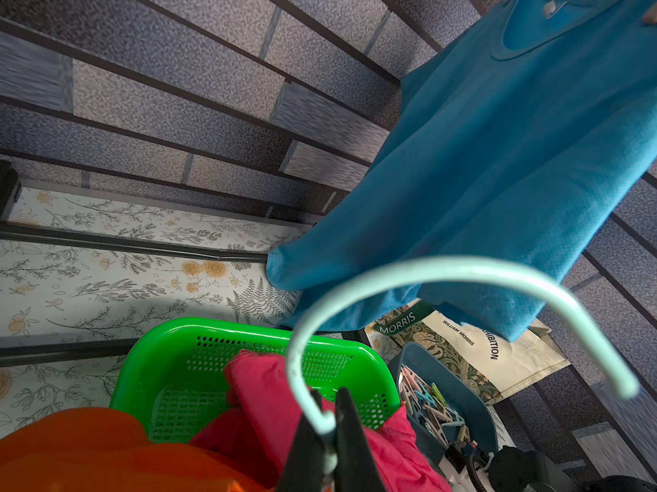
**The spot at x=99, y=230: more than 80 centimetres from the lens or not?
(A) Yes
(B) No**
B

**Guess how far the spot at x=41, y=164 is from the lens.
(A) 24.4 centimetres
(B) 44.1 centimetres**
B

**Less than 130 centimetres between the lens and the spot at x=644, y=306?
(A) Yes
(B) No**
A

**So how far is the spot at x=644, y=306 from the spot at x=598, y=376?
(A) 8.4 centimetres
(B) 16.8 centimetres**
B

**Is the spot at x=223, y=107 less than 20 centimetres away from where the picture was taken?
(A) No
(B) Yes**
A

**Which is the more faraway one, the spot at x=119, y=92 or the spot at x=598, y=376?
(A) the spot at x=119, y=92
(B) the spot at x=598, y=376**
B

